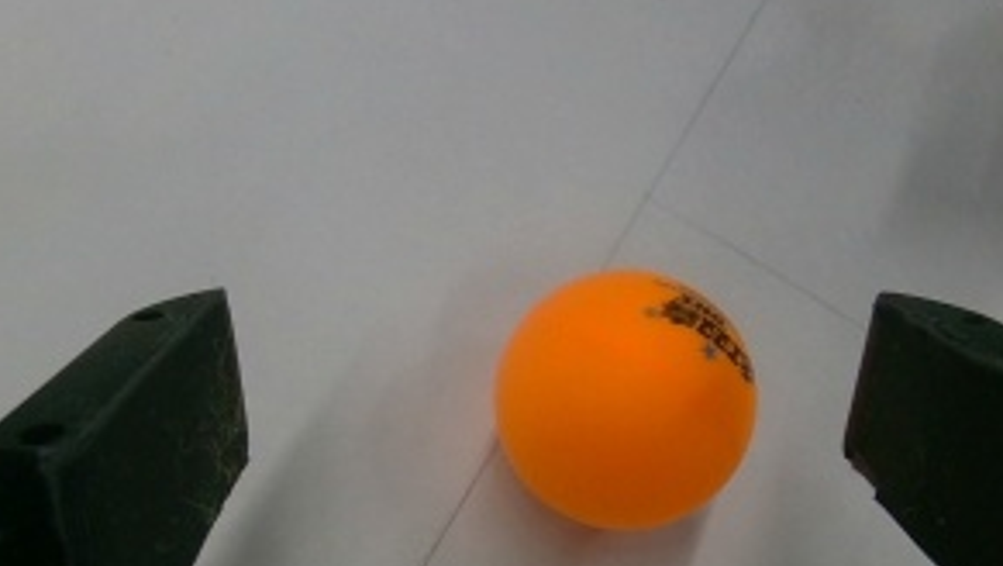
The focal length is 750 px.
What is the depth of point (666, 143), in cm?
17.4
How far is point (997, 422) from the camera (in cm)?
7.6
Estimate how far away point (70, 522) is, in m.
0.064
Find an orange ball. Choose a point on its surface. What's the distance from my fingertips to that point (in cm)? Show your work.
Where the fingertips would meet: pixel (531, 364), depth ≈ 10.8 cm
Orange ball: pixel (625, 388), depth ≈ 9.9 cm
Forward = object depth - fingertip depth = 9.9 - 10.8 = -0.9 cm
Right of the fingertips ≈ 1.2 cm
Down from the fingertips ≈ 0.3 cm
Straight-line distance = √(forward² + right² + down²) = √((-0.9)² + 1.2² + 0.3²) = 1.5 cm
